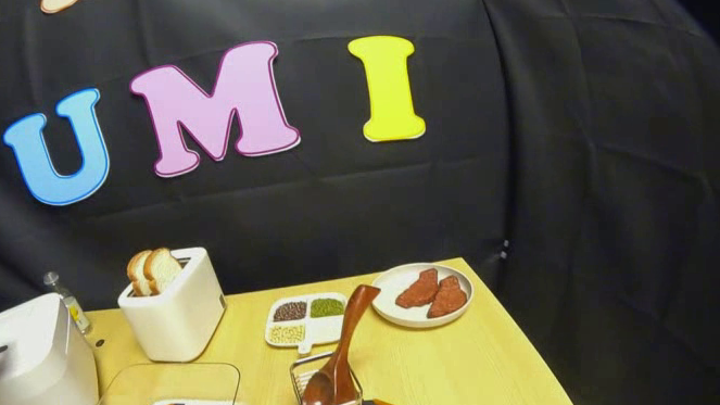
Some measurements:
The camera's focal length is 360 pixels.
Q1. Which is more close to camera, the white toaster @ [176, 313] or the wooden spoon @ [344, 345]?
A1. The wooden spoon is the nearer one.

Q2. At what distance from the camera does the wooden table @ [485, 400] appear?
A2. The depth is 0.382m.

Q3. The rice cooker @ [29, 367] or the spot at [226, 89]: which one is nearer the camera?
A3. The rice cooker @ [29, 367] is closer.

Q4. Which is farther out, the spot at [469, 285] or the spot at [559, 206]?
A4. The spot at [559, 206] is further.

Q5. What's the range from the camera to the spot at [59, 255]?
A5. Its depth is about 0.680m.

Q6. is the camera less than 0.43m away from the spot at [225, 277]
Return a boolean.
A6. false

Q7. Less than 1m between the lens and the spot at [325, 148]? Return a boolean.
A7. true

